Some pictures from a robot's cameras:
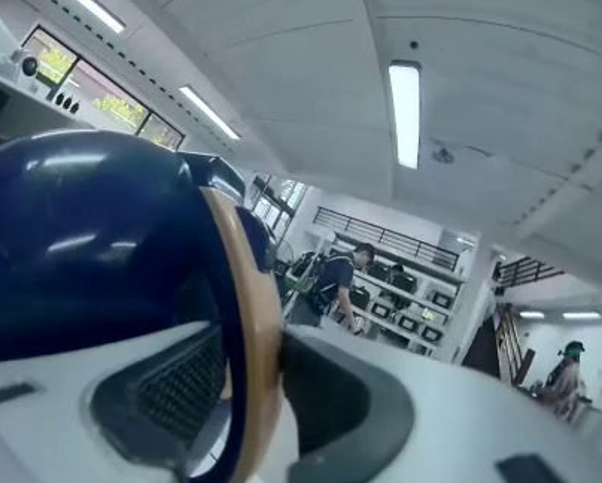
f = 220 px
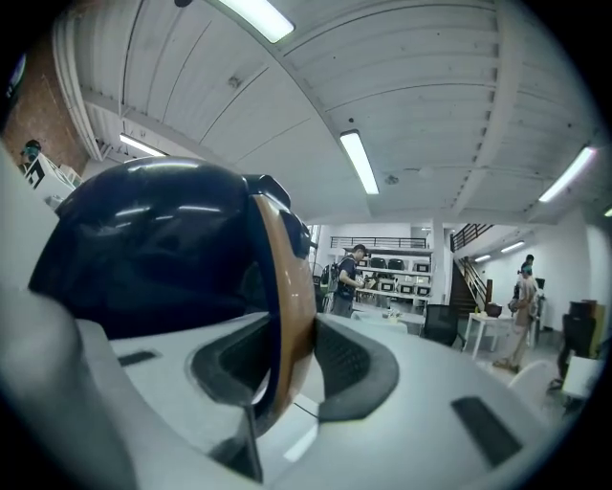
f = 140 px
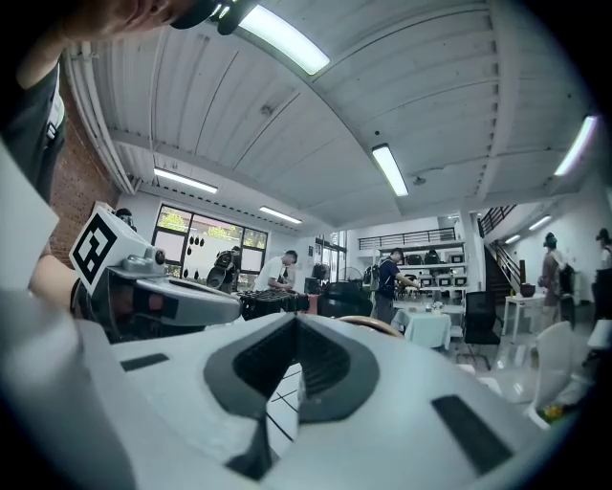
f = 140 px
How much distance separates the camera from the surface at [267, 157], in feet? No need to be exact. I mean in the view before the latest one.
7 ft
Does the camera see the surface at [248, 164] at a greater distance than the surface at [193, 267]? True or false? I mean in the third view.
false
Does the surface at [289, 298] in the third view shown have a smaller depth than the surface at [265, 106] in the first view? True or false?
true
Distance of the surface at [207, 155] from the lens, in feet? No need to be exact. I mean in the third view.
6 ft
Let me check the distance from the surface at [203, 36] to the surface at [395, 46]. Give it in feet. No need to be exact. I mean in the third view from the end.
6 ft
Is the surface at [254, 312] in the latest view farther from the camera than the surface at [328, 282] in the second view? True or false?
false
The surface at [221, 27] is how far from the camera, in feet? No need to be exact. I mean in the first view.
5 ft
